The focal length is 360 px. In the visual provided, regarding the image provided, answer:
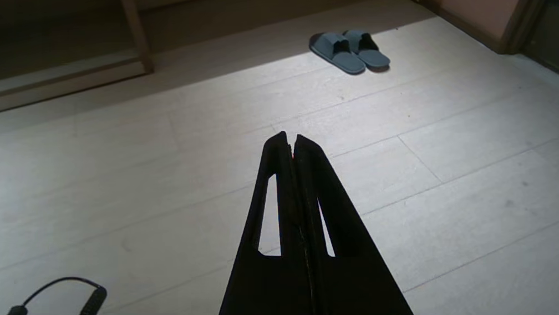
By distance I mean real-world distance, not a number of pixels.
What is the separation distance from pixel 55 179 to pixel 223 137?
0.48 metres

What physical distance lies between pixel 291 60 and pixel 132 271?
2.945ft

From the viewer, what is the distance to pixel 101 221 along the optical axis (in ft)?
2.82

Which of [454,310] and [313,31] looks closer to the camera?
[454,310]

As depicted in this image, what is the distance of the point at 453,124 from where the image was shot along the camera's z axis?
106.7 centimetres

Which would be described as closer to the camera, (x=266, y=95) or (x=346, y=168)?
(x=346, y=168)

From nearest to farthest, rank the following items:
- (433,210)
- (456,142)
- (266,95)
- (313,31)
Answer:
(433,210)
(456,142)
(266,95)
(313,31)

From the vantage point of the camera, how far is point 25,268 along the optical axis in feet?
2.56

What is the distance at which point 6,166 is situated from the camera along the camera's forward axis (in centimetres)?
99.3

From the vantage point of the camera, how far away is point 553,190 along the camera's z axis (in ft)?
2.94

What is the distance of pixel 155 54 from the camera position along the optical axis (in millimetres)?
1379

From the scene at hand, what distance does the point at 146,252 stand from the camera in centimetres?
80.5

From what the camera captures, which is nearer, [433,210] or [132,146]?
[433,210]

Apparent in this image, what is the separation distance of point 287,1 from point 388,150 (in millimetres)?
987

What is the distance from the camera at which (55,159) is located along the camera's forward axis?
1.01m

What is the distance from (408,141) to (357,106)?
199 mm

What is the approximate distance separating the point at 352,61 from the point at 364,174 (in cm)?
51.4

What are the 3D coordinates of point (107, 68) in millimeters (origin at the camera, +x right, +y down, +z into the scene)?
(-597, -309, 1216)

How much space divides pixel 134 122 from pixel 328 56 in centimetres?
71.2

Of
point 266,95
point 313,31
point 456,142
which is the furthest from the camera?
point 313,31

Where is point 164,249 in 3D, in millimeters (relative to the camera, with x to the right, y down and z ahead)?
(-264, 209, 809)

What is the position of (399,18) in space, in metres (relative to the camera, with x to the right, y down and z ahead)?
(0.495, -0.577, 1.508)

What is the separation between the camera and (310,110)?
1.13 m
